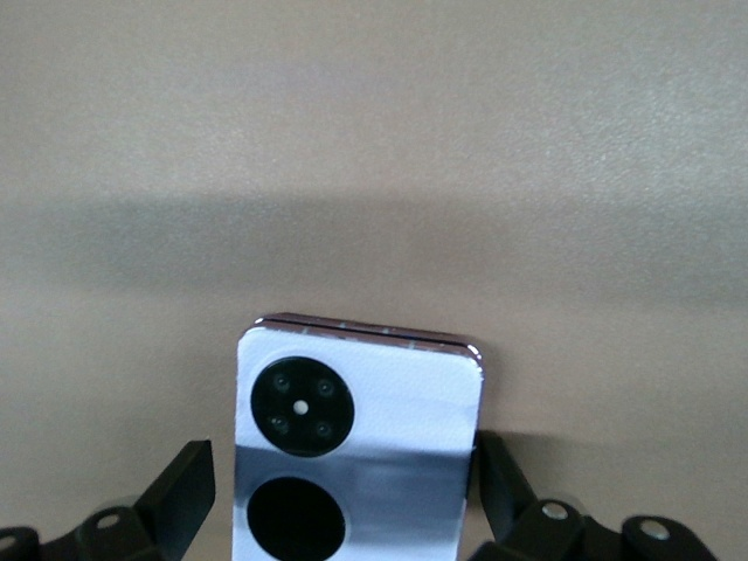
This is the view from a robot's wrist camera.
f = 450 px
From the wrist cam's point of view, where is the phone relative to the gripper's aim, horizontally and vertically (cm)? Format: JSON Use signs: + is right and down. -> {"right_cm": 0.5, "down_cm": -2.5}
